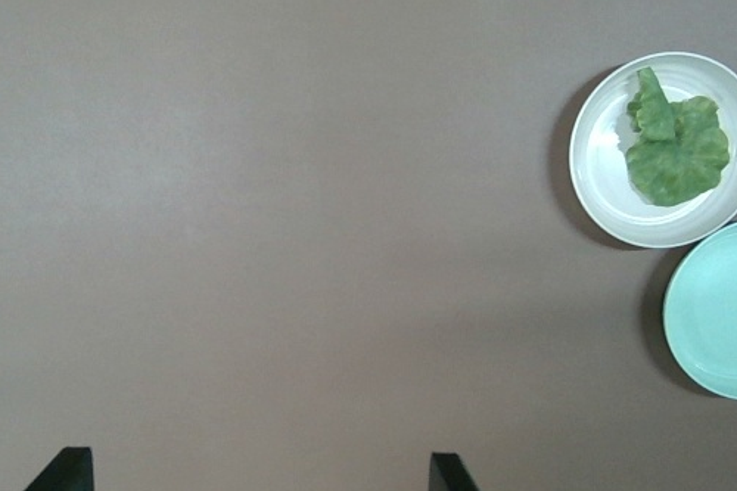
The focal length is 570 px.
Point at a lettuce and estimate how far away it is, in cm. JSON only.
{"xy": [675, 148], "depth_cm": 59.2}
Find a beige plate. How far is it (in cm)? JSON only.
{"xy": [602, 185], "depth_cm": 60.7}
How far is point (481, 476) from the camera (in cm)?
65.8
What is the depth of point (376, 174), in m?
0.62
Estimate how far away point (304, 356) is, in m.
0.65
